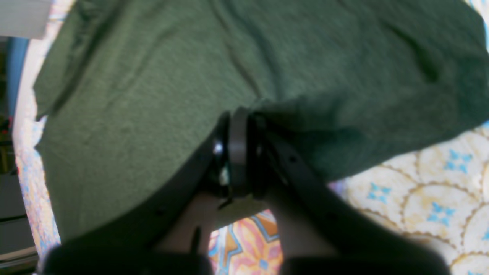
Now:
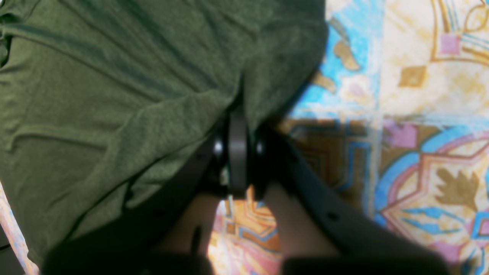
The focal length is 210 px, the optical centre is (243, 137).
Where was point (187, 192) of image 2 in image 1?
on the gripper
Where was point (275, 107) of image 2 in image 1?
moved
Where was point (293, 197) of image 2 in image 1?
on the gripper
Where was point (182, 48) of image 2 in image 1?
out of view
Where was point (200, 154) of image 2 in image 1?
on the gripper
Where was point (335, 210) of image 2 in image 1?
on the gripper
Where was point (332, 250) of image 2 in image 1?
on the gripper
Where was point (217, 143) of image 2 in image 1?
on the gripper
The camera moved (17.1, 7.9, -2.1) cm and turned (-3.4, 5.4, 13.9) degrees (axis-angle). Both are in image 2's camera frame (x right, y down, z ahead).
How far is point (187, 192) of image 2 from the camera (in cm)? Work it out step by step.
Match in image 1: it moves with the camera, so can't triangulate
Estimated depth ≈ 6.7 cm
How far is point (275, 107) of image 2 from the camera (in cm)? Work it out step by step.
Match in image 1: it moved, so can't triangulate
Estimated depth ≈ 9.6 cm
